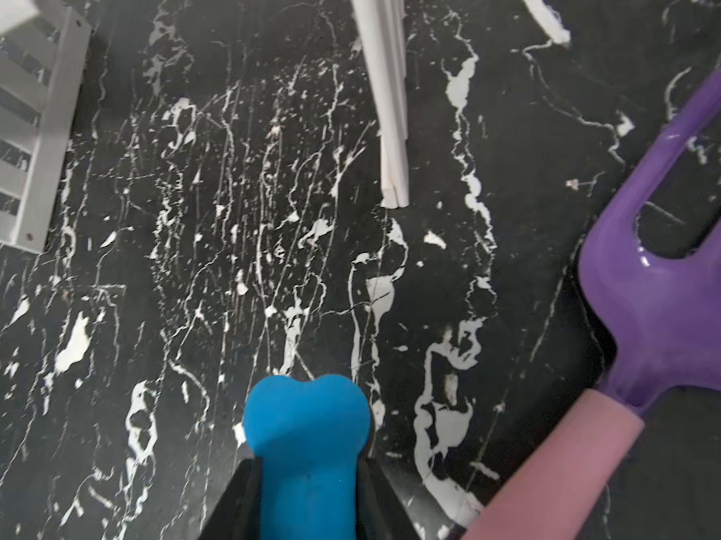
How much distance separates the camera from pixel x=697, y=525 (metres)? approximately 0.128 m
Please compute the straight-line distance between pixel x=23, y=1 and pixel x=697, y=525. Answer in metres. approximately 0.243 m
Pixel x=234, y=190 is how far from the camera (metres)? approximately 0.206 m
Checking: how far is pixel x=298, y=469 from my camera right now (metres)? approximately 0.084 m
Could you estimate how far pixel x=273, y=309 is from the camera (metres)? approximately 0.179 m
